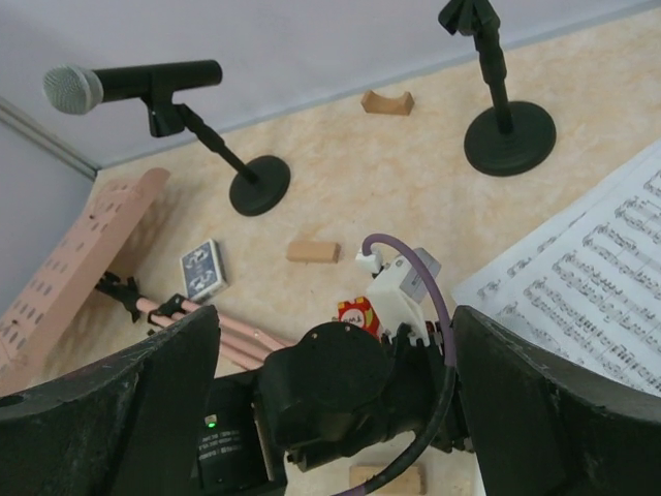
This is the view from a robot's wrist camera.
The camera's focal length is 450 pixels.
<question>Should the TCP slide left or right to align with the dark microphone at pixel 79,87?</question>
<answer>Confirmed: left.</answer>
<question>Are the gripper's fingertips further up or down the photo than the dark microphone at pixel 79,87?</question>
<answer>In the photo, the gripper's fingertips appear further down.</answer>
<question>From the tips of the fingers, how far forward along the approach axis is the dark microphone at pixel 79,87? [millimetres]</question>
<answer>I'd say 336 millimetres.</answer>
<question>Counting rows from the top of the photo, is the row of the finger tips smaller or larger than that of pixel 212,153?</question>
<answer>The row number is larger for the finger tips.</answer>
